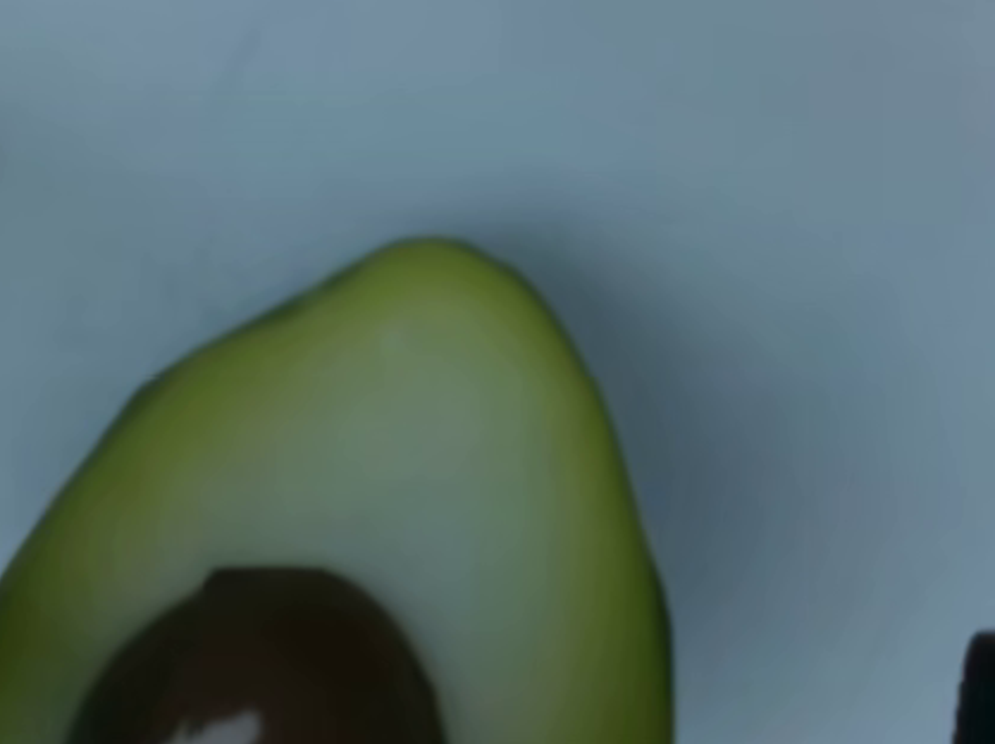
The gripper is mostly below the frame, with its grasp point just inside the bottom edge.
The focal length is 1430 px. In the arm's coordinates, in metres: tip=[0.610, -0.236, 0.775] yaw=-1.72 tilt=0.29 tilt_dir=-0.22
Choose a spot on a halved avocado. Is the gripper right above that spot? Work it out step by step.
Halved avocado: at (328, 602)
Going straight down, the gripper lands at: (403, 704)
Offset right in the picture ≈ -0.006 m
Offset up in the picture ≈ 0.007 m
Picture right, in the arm's axes = (cos(yaw), sin(yaw)) = (cos(-1.72), sin(-1.72)) = (-0.149, -0.989)
Picture up, in the arm's axes = (-sin(yaw), cos(yaw)) = (0.989, -0.149)
Move = offset right × picture right + offset up × picture up = -0.006 × (-0.149, -0.989) + 0.007 × (0.989, -0.149) = (0.008, 0.005) m
Target = tip + move = (0.610, -0.236) + (0.008, 0.005) = (0.618, -0.231) m
Distance to move = √(0.008² + 0.005²) = 0.009 m
Lined up (within 0.02 m)? 0.009 < 0.02, so yes
